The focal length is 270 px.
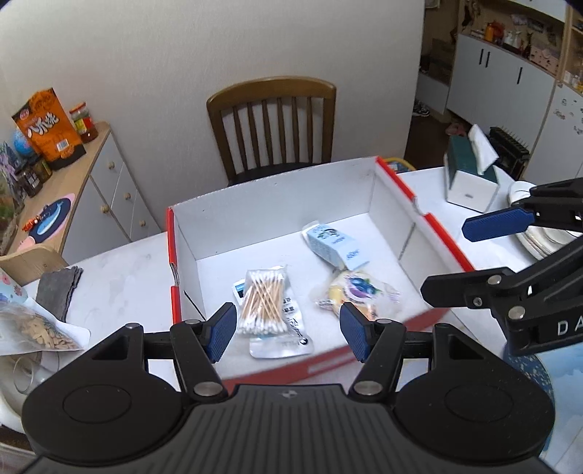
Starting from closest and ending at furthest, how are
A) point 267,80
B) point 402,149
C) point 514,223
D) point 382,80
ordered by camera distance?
point 514,223 < point 267,80 < point 382,80 < point 402,149

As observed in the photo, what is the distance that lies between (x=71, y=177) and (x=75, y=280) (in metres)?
0.383

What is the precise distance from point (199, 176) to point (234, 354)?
91.3 centimetres

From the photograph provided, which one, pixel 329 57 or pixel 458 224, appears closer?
pixel 458 224

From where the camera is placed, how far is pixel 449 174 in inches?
17.00

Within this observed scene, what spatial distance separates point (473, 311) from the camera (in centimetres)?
29.7

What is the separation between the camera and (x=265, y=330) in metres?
0.277

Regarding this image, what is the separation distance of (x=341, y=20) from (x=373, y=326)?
104.7 cm

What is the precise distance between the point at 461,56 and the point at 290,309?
2590 mm

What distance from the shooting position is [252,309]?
11.33 inches

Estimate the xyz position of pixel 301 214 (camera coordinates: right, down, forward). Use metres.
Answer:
(0.020, -0.040, 0.378)

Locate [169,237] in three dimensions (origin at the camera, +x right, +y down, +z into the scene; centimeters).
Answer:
(-12.6, -0.6, 27.1)

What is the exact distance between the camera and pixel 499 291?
0.089m

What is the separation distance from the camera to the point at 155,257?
39.1cm

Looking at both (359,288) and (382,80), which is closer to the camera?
(359,288)

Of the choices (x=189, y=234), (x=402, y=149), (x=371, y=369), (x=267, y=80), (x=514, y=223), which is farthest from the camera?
(x=402, y=149)

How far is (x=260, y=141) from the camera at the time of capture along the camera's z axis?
1016mm

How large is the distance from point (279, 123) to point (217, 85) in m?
0.279

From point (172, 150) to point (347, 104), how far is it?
2.385ft

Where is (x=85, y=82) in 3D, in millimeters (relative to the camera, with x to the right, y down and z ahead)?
(-670, -530, 594)

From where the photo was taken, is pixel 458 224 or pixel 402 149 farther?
pixel 402 149

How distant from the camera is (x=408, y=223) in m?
0.311

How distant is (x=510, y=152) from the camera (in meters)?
1.450
